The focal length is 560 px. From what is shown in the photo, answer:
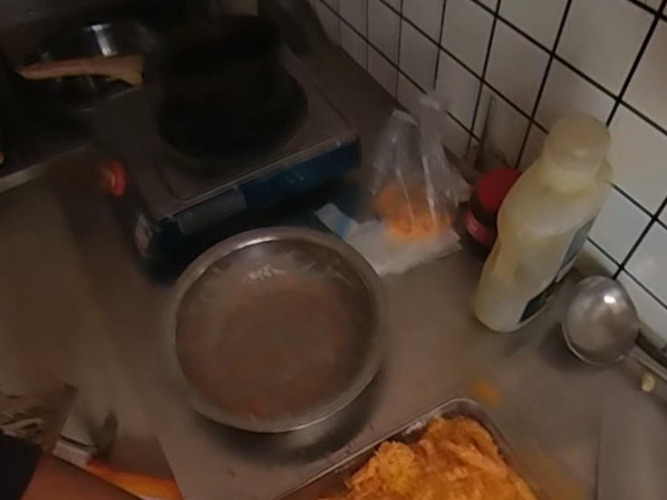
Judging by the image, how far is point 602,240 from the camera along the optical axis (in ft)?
2.811

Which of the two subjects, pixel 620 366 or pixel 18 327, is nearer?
pixel 620 366

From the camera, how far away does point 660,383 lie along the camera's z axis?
69.4 centimetres

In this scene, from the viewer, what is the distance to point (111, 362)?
188.8 cm

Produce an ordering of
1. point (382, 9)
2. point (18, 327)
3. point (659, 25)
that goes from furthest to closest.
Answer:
point (18, 327) → point (382, 9) → point (659, 25)

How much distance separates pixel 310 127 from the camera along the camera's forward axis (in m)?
0.863

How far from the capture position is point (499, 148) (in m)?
0.822

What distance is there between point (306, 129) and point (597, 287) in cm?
46.7

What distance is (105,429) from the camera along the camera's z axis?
1.531 m

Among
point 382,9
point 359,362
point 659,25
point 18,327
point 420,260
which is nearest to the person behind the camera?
point 659,25

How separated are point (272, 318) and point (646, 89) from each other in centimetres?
52.8

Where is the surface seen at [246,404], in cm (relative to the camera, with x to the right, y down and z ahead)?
(-10.6, 18.7, 67.5)

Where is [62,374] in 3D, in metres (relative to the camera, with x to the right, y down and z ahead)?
(-0.921, 0.423, 1.890)

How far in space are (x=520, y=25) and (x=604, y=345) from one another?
0.422 m

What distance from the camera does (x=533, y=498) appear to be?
1.977ft

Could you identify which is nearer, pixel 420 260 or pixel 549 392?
pixel 549 392

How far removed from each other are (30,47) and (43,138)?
0.359 meters

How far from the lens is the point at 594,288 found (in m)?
0.718

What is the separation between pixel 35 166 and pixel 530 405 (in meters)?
1.568

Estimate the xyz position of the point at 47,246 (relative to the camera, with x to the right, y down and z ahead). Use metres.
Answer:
(-0.908, -0.010, 1.768)

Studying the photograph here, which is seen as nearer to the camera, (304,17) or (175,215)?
(175,215)

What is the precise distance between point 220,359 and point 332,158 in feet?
1.137

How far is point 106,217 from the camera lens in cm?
93.9
